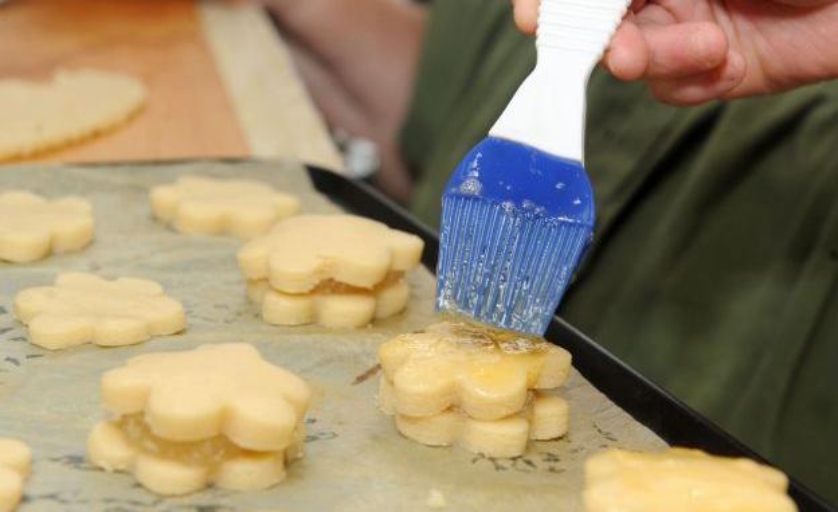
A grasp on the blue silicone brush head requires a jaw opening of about 4.3 cm.
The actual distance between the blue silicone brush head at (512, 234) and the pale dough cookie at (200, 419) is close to 11.0 cm.
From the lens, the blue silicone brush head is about 52.6 cm away.
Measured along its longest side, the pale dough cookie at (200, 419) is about 5.8 cm.
